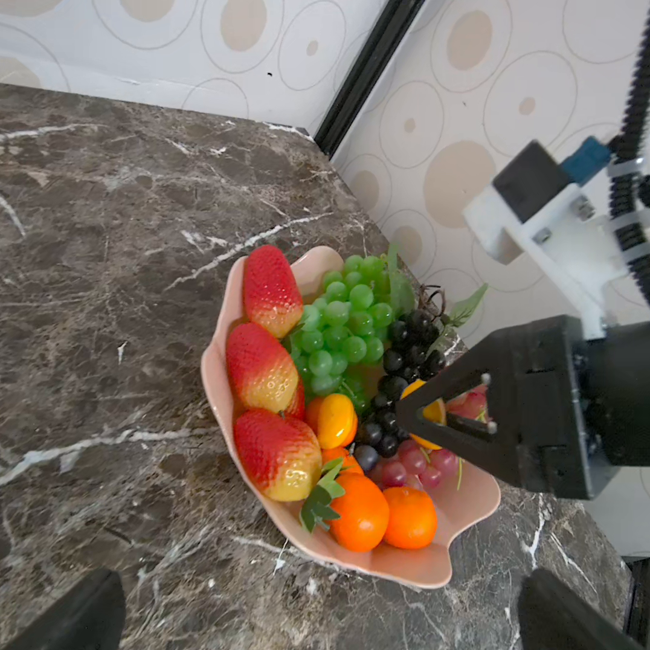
Find: distance between gripper tips and the fruit bowl at (410,571). In millimeters, please. Number only. 173
